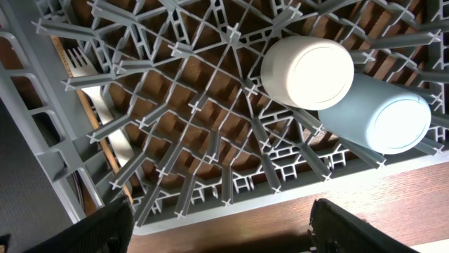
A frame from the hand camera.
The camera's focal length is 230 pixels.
In the tool frame, the up-or-down offset from the tool line to the fork is 0.022 metres up.
To line the gripper up with the fork, it needs to move 0.173 metres left.
The distance between the lens and the fork is 0.275 metres.
